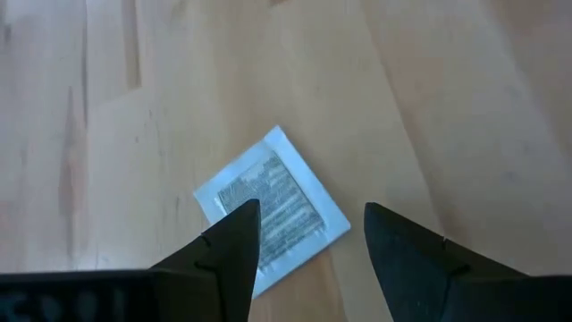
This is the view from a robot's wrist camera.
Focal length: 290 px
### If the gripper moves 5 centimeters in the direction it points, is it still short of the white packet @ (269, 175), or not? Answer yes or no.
no

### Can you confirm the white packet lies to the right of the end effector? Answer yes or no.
no

